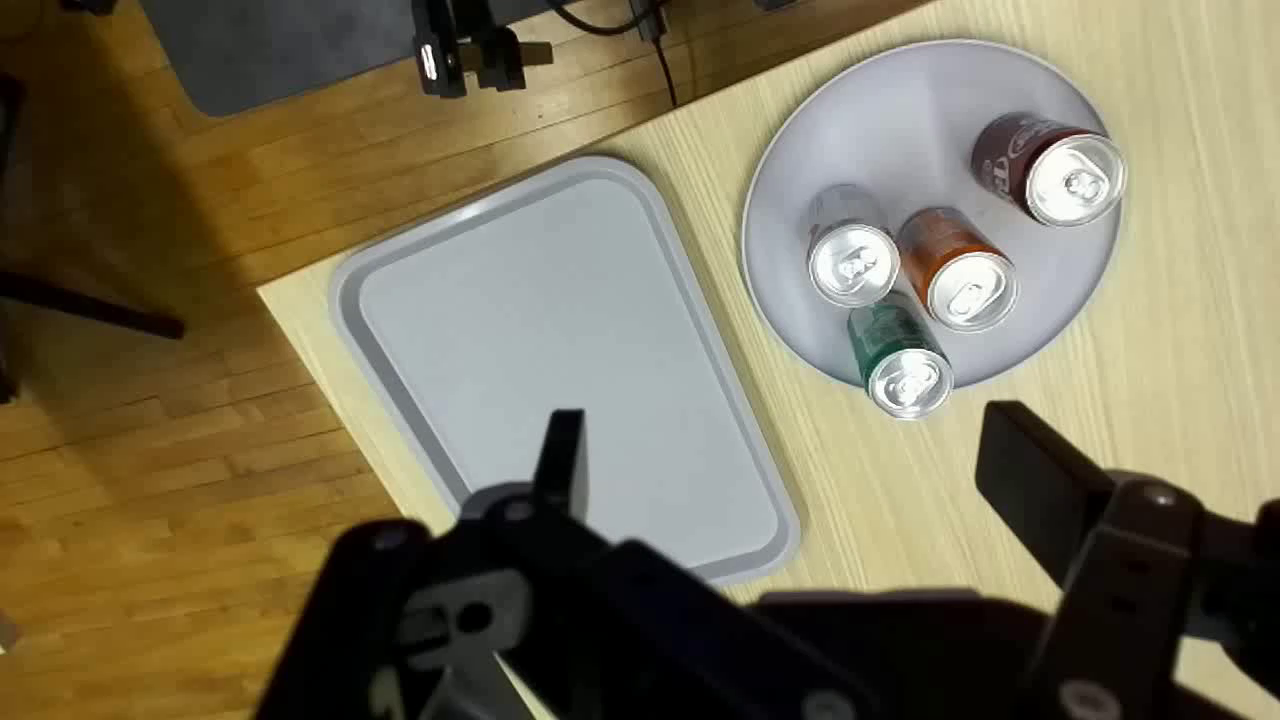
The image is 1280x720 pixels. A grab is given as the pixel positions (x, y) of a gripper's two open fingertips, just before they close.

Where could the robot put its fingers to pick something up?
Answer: [[1012, 226], [1096, 111]]

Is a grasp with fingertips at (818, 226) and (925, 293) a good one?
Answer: No

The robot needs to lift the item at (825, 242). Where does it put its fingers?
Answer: [[794, 276], [903, 228]]

